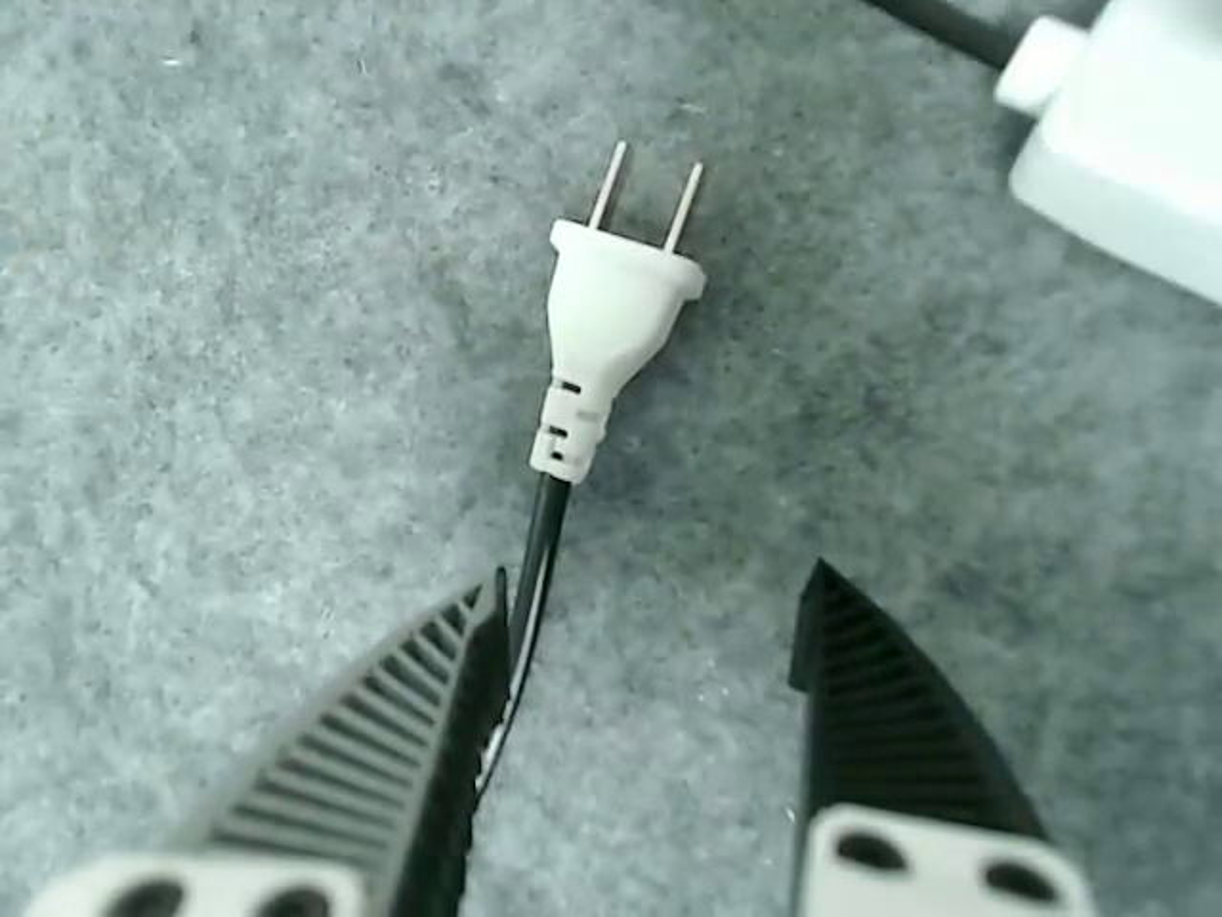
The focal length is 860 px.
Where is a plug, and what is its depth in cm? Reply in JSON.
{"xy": [617, 295], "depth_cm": 13.1}
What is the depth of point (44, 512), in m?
0.17
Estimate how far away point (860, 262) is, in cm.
13.5
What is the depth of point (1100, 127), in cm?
11.0
